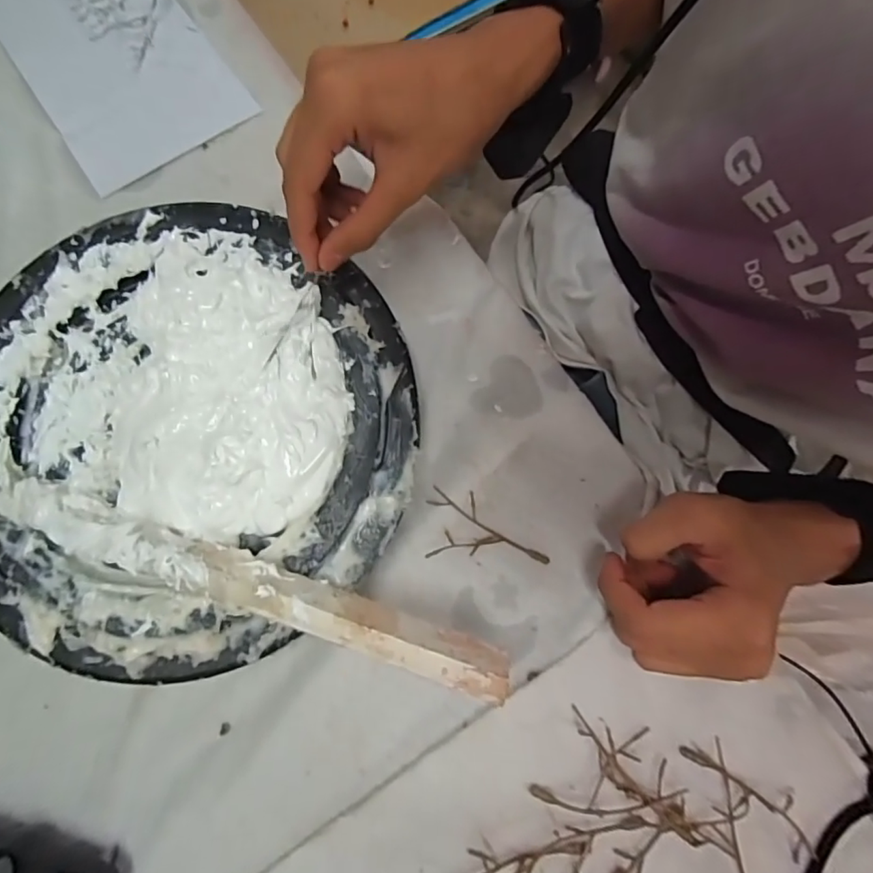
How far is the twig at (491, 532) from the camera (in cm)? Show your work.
Opposite edges: (433, 486), (550, 561)
Actual span ≈ 8.5 cm
Apparent span = √((550 - 433)² + (561 - 486)²) = 139 px
Focal length ≈ 510 px
Depth = focal length × actual span / apparent span = 510 × 8.5 / 139 = 31.2 cm
